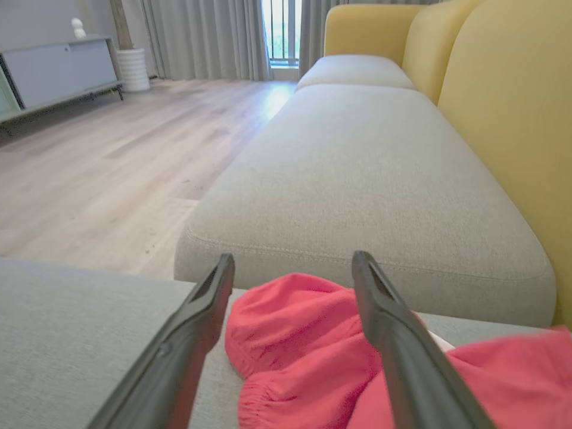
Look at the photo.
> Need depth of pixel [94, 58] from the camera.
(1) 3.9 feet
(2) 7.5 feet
(2)
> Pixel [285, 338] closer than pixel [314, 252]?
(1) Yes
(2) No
(1)
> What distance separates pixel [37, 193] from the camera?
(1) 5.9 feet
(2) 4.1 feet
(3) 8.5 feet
(2)
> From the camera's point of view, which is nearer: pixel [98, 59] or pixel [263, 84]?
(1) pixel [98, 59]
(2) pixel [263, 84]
(1)
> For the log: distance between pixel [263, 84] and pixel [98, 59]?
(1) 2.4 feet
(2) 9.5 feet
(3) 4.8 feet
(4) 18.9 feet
(3)
